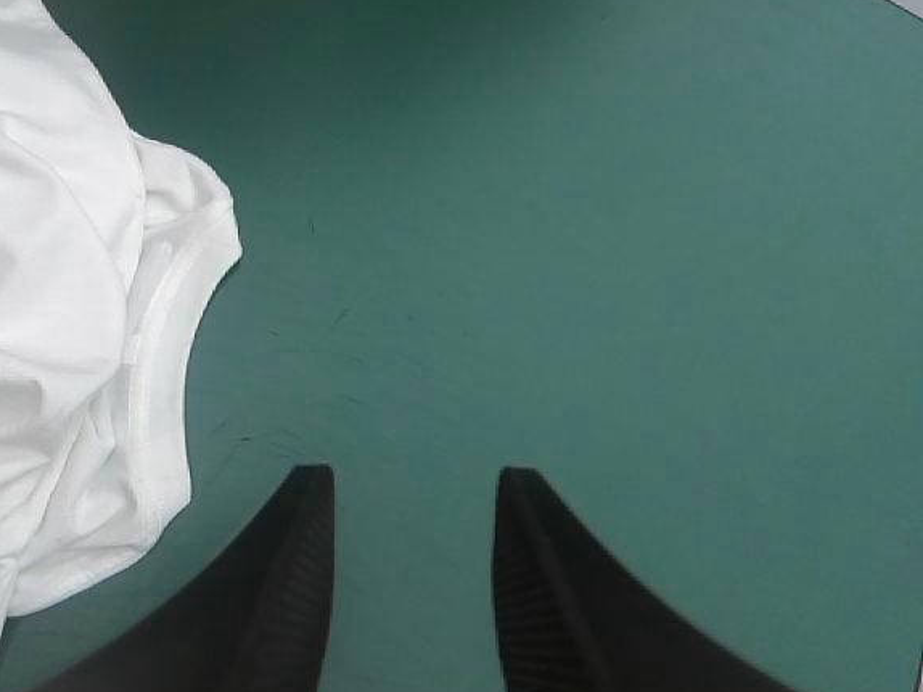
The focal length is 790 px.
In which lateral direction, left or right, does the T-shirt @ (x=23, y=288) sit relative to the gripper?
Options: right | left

left

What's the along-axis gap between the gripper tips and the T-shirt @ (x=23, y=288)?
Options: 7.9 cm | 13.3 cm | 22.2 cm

22.2 cm

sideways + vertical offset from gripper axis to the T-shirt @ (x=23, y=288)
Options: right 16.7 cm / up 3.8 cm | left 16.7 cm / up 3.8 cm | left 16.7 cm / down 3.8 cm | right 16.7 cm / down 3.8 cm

left 16.7 cm / down 3.8 cm

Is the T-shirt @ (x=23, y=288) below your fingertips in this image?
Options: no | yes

no

